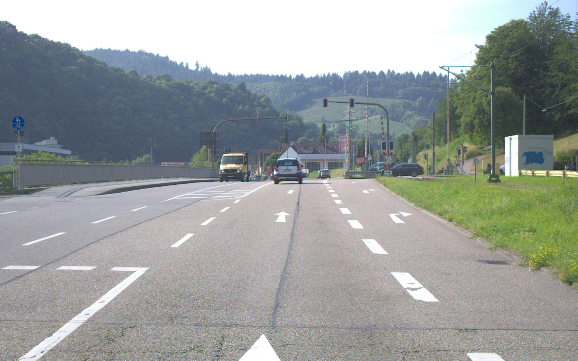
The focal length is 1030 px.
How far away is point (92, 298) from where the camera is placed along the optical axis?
10.5m

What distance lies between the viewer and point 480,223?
71.6 feet

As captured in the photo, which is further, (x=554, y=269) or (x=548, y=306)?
(x=554, y=269)

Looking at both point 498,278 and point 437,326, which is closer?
point 437,326

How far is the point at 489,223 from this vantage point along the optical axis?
20789mm

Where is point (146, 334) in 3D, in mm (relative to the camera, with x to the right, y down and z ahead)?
(-1165, 1297, 8563)

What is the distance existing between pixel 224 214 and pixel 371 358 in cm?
1740

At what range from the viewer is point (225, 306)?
10.2 m

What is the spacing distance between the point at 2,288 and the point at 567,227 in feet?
32.7

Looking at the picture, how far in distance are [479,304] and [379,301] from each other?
1040 millimetres

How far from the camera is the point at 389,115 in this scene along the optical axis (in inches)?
3135

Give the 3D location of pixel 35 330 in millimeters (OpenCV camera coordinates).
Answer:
(-2083, 1267, 8553)

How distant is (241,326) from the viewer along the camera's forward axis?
29.5 feet

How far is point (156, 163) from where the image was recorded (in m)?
74.8

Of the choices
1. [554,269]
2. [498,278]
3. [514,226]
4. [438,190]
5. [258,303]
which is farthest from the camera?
[438,190]

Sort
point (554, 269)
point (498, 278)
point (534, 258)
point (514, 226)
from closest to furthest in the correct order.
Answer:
1. point (498, 278)
2. point (554, 269)
3. point (534, 258)
4. point (514, 226)

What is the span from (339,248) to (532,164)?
56.3m

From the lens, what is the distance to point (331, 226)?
21.8 m

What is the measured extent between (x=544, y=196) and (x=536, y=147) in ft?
161

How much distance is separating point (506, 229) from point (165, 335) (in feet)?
38.2

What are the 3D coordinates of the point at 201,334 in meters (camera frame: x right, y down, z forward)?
(-0.71, 1.30, 8.58)

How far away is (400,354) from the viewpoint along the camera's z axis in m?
7.89

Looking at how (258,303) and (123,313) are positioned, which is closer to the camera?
(123,313)
